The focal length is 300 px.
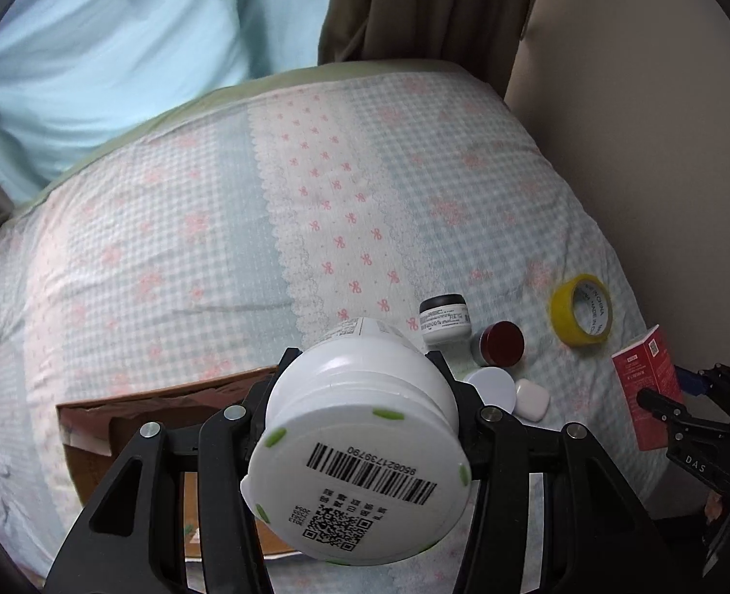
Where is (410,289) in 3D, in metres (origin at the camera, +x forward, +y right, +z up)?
(0.359, 0.055, 0.009)

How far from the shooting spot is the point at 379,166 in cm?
41.1

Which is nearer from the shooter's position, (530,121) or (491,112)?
(491,112)

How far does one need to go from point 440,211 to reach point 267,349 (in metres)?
0.29

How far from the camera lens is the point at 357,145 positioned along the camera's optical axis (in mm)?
421

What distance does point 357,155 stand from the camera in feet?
1.36

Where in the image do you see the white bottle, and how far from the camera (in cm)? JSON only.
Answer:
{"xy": [360, 450], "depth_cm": 6.1}

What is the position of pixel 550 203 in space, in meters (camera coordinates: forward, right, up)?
(0.411, 0.310, 0.152)

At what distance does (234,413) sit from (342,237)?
314mm

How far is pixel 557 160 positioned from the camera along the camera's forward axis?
57.7cm

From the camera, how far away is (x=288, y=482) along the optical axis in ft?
0.20

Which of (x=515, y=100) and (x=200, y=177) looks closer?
(x=200, y=177)

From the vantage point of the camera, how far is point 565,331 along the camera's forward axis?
32.7 centimetres

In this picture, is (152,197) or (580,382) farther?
(152,197)

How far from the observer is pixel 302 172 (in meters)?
0.40

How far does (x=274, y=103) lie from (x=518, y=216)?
463mm

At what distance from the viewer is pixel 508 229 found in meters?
0.39

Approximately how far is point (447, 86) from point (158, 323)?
2.145ft
